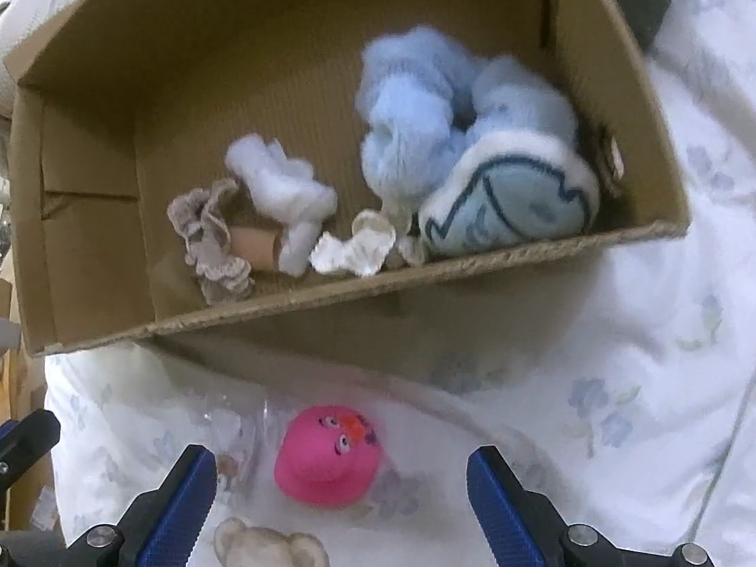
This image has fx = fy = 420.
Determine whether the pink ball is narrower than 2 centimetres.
nope

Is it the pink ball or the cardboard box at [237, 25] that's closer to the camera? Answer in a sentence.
The pink ball is closer.

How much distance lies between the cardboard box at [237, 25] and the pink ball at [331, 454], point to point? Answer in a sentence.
That's roughly 25.2 centimetres.

